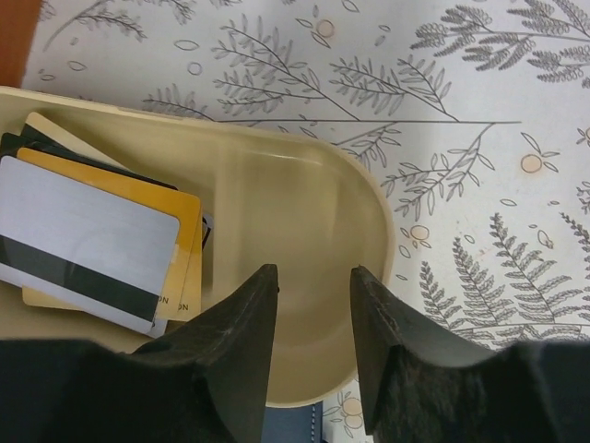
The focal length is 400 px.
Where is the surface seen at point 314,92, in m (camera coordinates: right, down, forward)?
(0.009, -0.057, 0.178)

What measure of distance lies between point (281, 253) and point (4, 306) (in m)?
0.126

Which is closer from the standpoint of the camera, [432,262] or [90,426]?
[90,426]

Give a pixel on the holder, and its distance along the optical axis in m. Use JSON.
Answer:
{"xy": [294, 425], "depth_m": 0.177}

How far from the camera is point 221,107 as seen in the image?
0.185m

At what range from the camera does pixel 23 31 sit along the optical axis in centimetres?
19.1

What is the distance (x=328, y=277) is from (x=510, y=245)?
0.269 feet

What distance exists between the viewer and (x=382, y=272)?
15.4cm

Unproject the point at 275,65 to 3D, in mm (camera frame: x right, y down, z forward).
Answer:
(-9, -70, 180)

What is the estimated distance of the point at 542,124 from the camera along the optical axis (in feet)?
0.537

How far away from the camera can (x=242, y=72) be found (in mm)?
182

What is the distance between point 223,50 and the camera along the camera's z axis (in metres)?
0.182

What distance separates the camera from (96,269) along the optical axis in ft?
0.573

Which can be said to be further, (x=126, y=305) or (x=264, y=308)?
(x=126, y=305)

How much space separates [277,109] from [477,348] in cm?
13.7

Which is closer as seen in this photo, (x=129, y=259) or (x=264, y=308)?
(x=264, y=308)

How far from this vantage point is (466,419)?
0.142 feet

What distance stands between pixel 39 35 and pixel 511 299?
0.830 ft
